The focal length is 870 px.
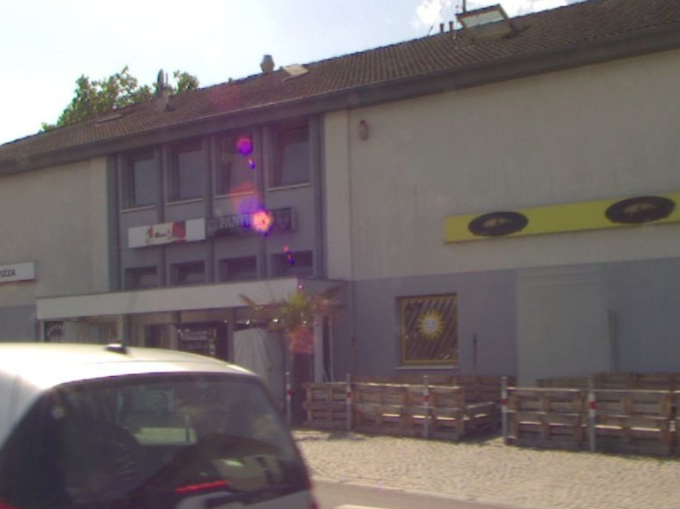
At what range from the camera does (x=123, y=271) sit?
22.6 meters

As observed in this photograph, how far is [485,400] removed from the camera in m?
16.9

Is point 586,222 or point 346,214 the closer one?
point 586,222

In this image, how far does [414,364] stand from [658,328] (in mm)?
5033

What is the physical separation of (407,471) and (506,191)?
25.9ft

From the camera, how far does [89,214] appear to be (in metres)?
23.4

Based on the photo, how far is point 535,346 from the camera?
1699 centimetres

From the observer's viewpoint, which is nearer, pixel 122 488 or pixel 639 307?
pixel 122 488

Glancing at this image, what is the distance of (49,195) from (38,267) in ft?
6.42

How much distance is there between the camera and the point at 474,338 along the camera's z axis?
1756 centimetres

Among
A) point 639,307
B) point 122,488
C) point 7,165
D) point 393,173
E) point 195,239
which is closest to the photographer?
point 122,488

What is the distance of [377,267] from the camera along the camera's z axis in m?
18.9

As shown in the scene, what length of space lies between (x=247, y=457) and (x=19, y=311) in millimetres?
22745

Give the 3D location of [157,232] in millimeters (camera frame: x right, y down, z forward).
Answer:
(-4586, -511, 21820)

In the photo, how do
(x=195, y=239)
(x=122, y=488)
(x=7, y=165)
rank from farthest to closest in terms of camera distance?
1. (x=7, y=165)
2. (x=195, y=239)
3. (x=122, y=488)

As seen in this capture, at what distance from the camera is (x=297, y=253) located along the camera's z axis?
2015 centimetres

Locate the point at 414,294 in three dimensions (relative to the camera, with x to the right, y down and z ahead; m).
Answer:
(1.57, 0.82, 18.34)

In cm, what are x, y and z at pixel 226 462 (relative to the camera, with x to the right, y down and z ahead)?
(-50, 88, 375)

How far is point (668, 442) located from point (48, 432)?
10.0 meters

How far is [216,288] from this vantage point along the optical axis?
18412 millimetres

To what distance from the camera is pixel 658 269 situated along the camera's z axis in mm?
15945

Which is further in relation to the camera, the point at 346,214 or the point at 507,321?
the point at 346,214

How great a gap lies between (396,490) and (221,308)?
394 inches
